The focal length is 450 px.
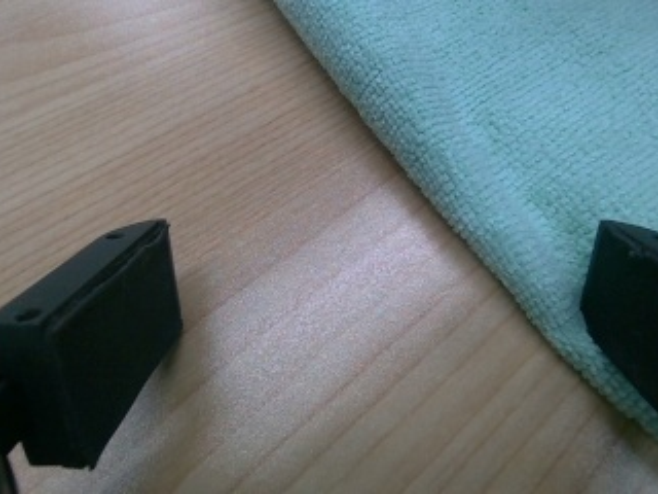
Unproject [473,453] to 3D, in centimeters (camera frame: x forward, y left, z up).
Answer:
(8.6, -2.9, -4.1)

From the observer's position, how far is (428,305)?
0.10 meters

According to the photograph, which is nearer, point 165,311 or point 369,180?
point 165,311

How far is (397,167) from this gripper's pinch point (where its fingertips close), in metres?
0.02

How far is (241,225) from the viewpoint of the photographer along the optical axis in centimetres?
10.8

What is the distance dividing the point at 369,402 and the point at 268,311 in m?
0.03

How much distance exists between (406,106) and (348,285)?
1.67 inches

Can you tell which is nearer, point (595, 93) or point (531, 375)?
point (531, 375)

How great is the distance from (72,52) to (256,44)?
0.173ft

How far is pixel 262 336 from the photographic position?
97mm

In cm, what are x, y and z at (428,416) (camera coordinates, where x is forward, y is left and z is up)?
(8.9, -2.0, -3.4)

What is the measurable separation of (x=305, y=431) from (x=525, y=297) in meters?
0.05

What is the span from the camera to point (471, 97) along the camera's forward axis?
0.357ft

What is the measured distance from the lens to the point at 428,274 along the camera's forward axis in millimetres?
102

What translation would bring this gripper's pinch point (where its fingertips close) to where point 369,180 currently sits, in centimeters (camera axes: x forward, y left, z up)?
(0.5, 0.0, 1.2)

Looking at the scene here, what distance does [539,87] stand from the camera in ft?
0.37

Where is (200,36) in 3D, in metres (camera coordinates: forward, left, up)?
(0.134, 0.038, 0.063)

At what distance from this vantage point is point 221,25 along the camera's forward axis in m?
0.14

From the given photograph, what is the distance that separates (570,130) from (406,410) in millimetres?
77

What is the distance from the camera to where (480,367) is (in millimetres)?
93

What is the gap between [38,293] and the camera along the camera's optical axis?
65mm

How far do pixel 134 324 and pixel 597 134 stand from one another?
0.361 feet

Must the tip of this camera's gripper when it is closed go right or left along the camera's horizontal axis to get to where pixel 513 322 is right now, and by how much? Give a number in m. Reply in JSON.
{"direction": "right", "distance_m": 0.030}

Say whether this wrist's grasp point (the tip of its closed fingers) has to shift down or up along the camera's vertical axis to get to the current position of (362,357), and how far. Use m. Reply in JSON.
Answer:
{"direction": "down", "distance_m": 0.028}

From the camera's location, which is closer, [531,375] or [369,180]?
[531,375]
